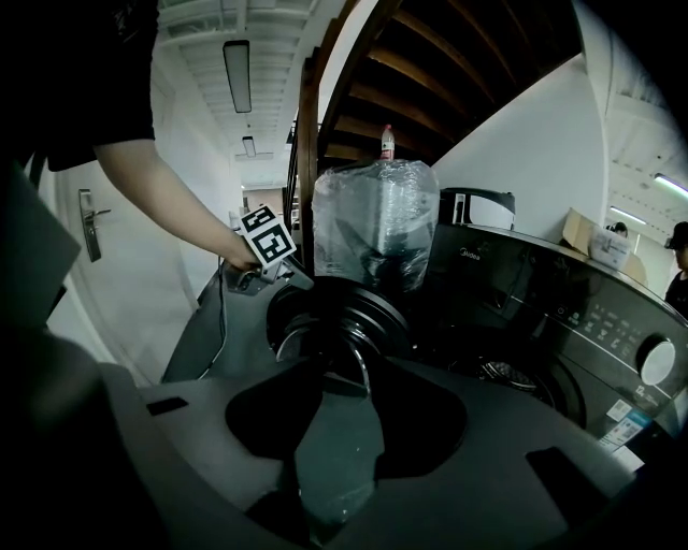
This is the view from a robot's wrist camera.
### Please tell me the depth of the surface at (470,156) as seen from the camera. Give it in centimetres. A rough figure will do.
111

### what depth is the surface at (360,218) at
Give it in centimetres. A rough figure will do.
68

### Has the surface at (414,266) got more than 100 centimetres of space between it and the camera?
No

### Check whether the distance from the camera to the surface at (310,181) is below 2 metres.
Yes

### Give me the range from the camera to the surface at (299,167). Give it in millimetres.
1207

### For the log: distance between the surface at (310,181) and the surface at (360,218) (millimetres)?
893

